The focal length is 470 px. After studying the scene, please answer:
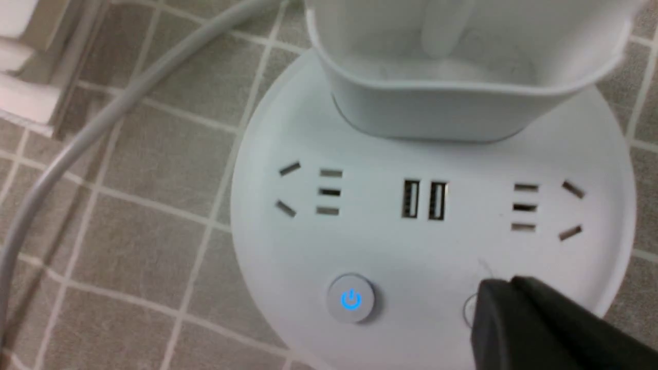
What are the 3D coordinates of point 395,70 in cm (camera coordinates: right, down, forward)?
(2.0, -4.3, 16.2)

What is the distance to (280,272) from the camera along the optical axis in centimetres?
15.3

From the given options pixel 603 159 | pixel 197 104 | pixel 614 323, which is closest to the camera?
pixel 603 159

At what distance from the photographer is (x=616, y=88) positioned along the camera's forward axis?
0.173 meters

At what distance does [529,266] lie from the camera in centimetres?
14.6

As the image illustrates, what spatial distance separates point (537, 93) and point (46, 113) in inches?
7.29

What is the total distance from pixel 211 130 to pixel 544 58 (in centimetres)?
12.5

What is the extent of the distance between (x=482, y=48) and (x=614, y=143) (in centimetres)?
5.2

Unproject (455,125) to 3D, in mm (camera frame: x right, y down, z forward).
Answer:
(33, -19, 131)

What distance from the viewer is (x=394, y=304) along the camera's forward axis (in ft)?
0.490

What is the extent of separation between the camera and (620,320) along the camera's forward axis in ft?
0.551

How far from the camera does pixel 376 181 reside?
0.500 ft

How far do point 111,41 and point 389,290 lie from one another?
15.2cm

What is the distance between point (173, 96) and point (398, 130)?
101mm

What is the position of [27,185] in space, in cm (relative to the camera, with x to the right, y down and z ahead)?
(-13.0, -0.3, 19.6)

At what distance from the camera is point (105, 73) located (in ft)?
0.637

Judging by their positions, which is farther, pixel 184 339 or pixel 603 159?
pixel 184 339

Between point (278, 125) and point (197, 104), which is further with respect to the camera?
point (197, 104)

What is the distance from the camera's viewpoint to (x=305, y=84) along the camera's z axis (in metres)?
0.157

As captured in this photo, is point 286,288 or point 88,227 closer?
point 286,288

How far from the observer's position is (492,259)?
0.147m

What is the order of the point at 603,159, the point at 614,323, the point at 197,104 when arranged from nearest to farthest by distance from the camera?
1. the point at 603,159
2. the point at 614,323
3. the point at 197,104

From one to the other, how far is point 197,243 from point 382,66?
99 millimetres
